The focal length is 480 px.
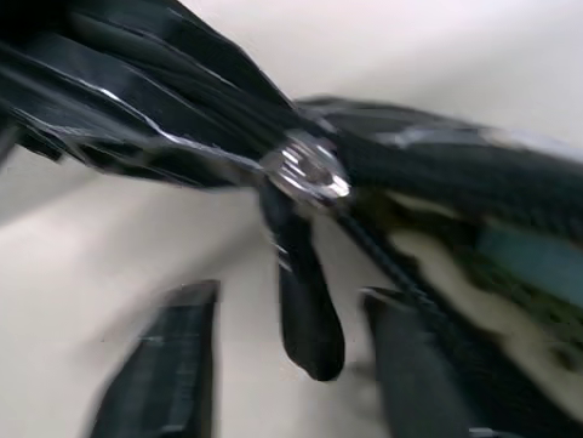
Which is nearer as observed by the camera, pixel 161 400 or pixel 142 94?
pixel 161 400

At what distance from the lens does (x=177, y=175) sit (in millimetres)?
100

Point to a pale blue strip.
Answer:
[563, 273]

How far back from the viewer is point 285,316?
0.319ft

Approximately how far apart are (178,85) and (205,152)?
14 mm

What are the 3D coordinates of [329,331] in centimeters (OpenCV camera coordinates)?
(0.7, 2.2, 9.6)

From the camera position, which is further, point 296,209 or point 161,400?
point 296,209

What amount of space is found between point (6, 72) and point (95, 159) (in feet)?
0.077

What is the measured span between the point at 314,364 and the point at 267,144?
4.7 cm

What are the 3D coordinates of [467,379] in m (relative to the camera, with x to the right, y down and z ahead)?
(0.024, 0.022, 0.066)

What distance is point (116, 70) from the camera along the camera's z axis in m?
0.090

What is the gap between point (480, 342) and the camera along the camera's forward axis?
0.073m

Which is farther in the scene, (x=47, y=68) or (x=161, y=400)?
(x=47, y=68)

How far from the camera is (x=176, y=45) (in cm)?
8.9

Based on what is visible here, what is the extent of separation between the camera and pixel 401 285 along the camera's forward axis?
0.287ft

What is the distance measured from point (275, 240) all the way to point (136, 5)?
0.052 m

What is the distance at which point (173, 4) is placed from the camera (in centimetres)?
9.2

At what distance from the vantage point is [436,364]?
6.9 cm
